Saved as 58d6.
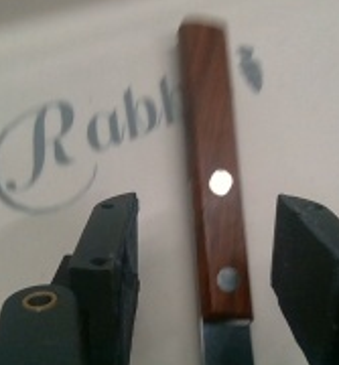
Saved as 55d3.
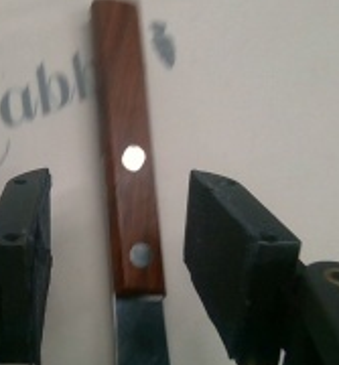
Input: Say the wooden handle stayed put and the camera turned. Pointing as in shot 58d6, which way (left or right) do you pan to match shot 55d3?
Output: right
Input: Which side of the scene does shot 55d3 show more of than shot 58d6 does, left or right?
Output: right
